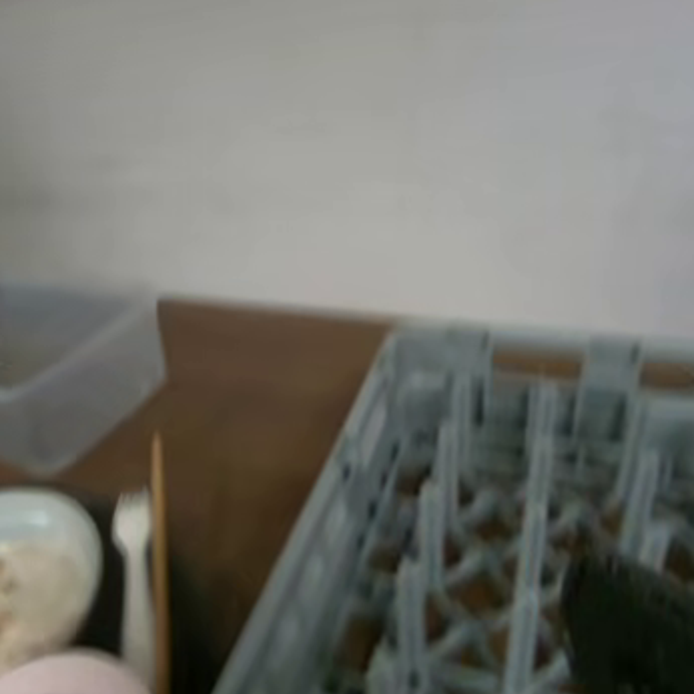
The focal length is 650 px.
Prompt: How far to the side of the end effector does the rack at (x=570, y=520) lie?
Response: Right by 192 mm

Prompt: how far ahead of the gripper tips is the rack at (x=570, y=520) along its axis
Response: 254 mm

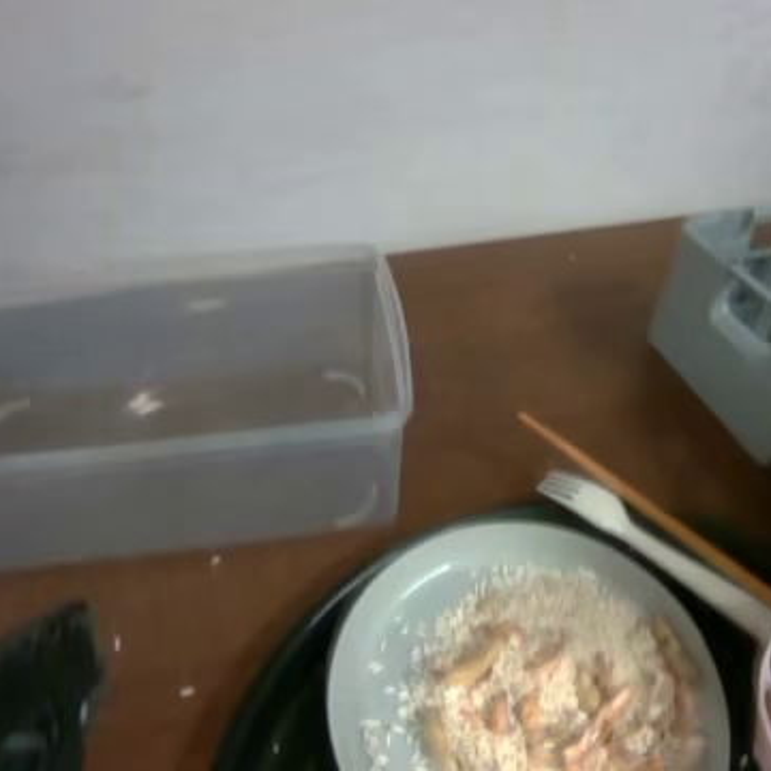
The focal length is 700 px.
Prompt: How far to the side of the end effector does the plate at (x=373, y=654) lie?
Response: Left by 34 mm

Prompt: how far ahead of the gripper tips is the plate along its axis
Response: 177 mm

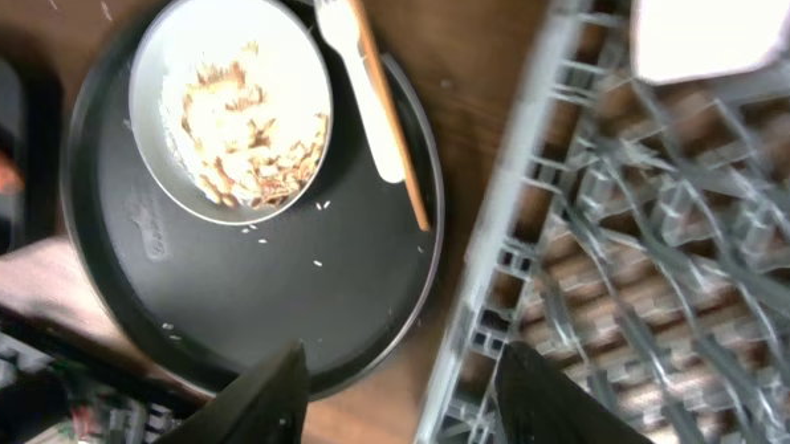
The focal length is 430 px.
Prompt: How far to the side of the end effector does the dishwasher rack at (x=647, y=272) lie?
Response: Right by 170 mm

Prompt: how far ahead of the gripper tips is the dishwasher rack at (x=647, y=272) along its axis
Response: 183 mm

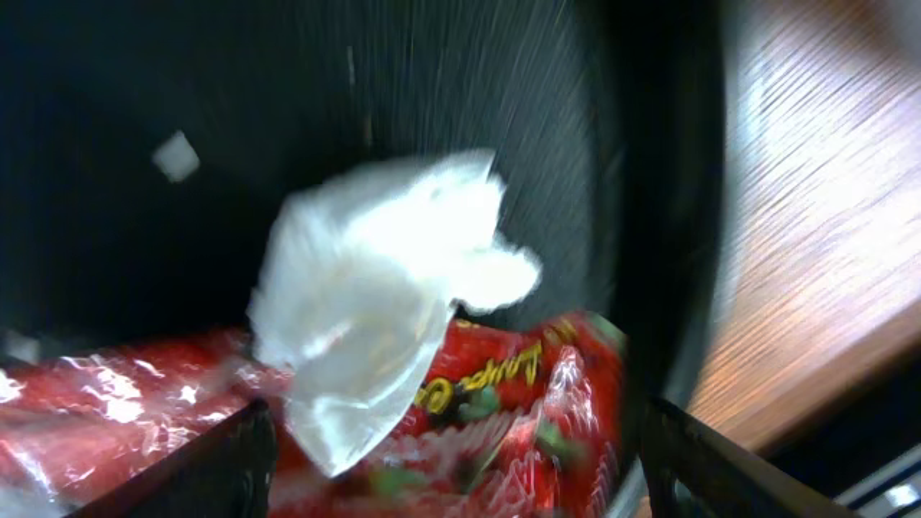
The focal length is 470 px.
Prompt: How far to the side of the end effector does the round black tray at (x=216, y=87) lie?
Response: Left by 48 mm

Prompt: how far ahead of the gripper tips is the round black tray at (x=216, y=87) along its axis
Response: 27 mm

